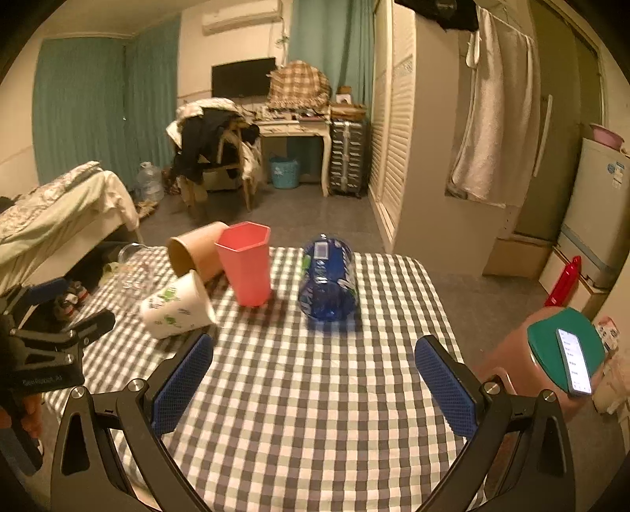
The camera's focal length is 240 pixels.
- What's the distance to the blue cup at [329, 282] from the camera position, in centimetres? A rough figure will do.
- I'd estimate 25 cm.
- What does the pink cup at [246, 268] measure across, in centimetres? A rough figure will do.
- It measures about 6 cm.
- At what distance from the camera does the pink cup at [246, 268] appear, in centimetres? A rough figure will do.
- That's 27 cm.
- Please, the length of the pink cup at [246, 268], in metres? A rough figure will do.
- About 0.11 m.
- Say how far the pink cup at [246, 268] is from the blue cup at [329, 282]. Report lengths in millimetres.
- ~94 mm
